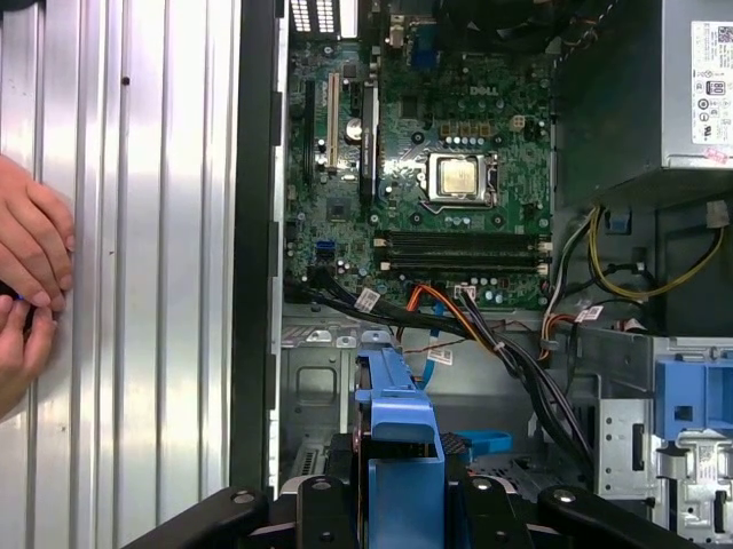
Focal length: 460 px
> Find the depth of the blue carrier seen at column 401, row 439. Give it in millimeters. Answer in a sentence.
The z-distance from the camera to the blue carrier seen at column 401, row 439 is 124 mm.
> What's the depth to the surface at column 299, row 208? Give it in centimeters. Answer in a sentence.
From the viewpoint of this photo, the surface at column 299, row 208 is 41.4 cm away.
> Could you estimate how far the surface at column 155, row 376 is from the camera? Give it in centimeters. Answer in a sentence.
The range from the camera to the surface at column 155, row 376 is 42.7 cm.
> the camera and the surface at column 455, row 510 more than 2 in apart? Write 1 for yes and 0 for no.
1
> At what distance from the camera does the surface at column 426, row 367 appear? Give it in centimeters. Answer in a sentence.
Relative to the camera, the surface at column 426, row 367 sits at a depth of 36.7 cm.
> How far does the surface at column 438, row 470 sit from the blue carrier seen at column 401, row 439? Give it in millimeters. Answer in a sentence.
The straight-line distance between the blue carrier seen at column 401, row 439 and the surface at column 438, row 470 is 12 mm.
